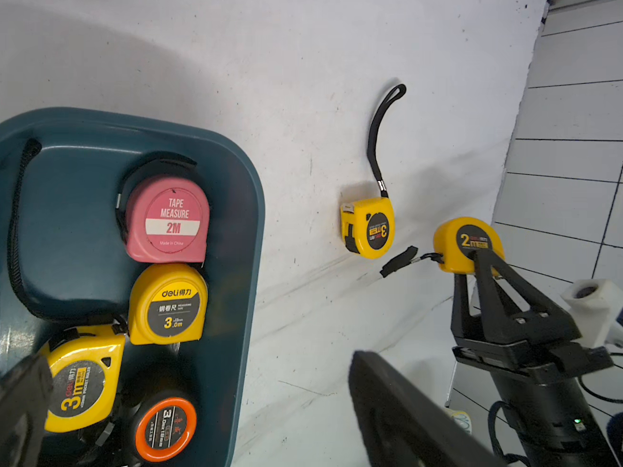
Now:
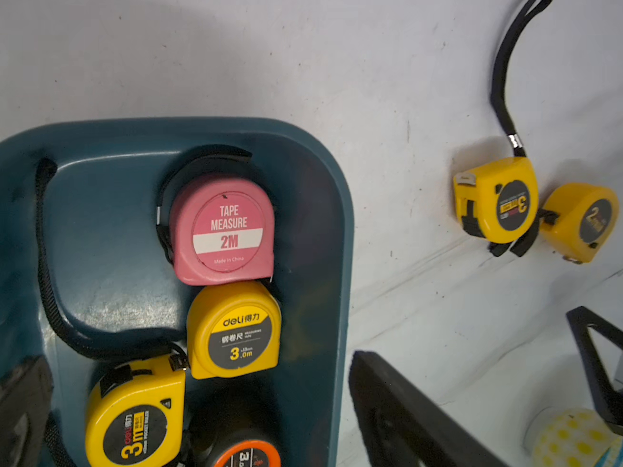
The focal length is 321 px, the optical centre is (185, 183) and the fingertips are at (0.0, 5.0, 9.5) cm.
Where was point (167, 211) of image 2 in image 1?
[126, 198]
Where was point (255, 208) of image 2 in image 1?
[196, 204]
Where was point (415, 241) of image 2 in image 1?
[312, 253]
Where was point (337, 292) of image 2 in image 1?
[249, 277]
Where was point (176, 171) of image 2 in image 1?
[137, 167]
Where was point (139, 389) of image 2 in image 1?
[84, 347]
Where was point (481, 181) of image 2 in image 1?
[357, 209]
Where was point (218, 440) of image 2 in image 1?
[146, 398]
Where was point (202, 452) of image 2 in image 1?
[132, 408]
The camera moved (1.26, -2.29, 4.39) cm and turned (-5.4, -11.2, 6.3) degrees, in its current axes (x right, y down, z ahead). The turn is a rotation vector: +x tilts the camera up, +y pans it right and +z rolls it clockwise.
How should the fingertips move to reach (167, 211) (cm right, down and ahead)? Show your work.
Match in image 1: (126, 198)
Lens distortion: small
Without the rotation = (126, 198) rotated by (5.4, 11.2, -6.3) degrees = (190, 171)
Disparity in y = 171 - 211 = -40 px
Pixels from centre = 171 - 183 = -12 px
Depth = (focal length · move down - pixels from centre · move ahead) / disparity = (321 · (-2.29) - (-12) · 4.39) / (-40) = (-735.09 - (-52.68)) / (-40) = -682.41 / (-40) = 17.1 cm
Right of the camera = (x - centre x) · depth / focal length = (167 - 185) · 17.1 / 321 = -1.0 cm
Down from the camera = (y - centre y) · depth / focal length = (211 - 183) · 17.1 / 321 = 1.5 cm
From the fingertips = (right, down, depth) - fingertips = (-1.0, 1.5, 17.1) - (0.0, 5.0, 9.5) = (-1.0, -3.5, 7.6) cm
Is that point where the fingertips would close? no
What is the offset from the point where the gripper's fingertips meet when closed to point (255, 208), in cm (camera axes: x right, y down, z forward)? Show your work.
Match in image 1: (196, 204)
Lens distortion: small
Without the rotation = (196, 204) rotated by (5.4, 11.2, -6.3) degrees = (261, 169)
Disparity in y = 169 - 208 = -39 px
Pixels from centre = 169 - 183 = -14 px
Depth = (focal length · move down - pixels from centre · move ahead) / disparity = (321 · (-2.29) - (-14) · 4.39) / (-39) = (-735.09 - (-61.46)) / (-39) = -673.63 / (-39) = 17.3 cm
Right of the camera = (x - centre x) · depth / focal length = (255 - 185) · 17.3 / 321 = 3.8 cm
Down from the camera = (y - centre y) · depth / focal length = (208 - 183) · 17.3 / 321 = 1.3 cm
From the fingertips = (right, down, depth) - fingertips = (3.8, 1.3, 17.3) - (0.0, 5.0, 9.5) = (3.8, -3.7, 7.8) cm
Is that point where the fingertips would close? no
